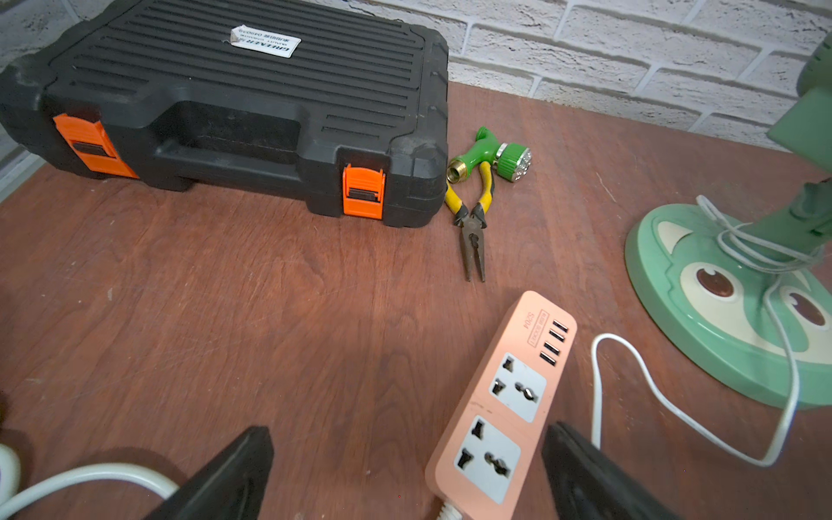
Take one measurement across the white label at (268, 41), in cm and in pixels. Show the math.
Actual size ≈ 6.5 cm
Endpoints: (230, 33), (295, 48)
Apparent size = √((295 - 230)² + (48 - 33)²) = 67 px
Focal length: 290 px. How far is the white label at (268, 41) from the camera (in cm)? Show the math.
Distance = focal length · actual size / apparent size = 290 · 6.5 / 67 = 28.1 cm
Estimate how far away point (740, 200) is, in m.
0.41
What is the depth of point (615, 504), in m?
0.07
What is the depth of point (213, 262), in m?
0.25
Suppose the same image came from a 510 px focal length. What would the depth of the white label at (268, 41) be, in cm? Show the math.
Distance = focal length · actual size / apparent size = 510 · 6.5 / 67 = 49.5 cm
